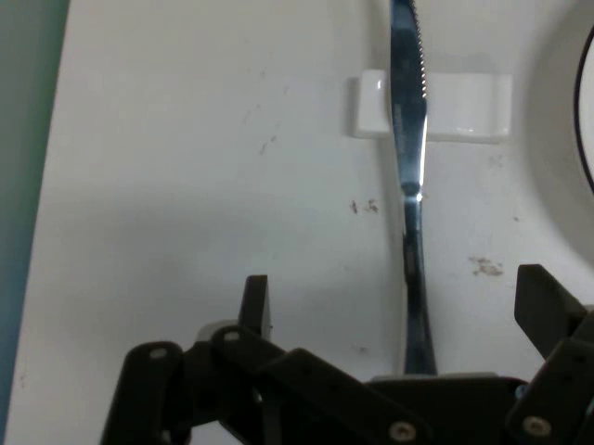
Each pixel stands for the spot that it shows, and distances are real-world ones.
As the crow flies, the point at x=525, y=147 to the point at x=348, y=158 is 8.7 centimetres.
The z-distance from the camera to the point at x=348, y=158 is 29.2 centimetres.
The estimated depth of the point at x=242, y=73 from the camera is 30.2 centimetres.
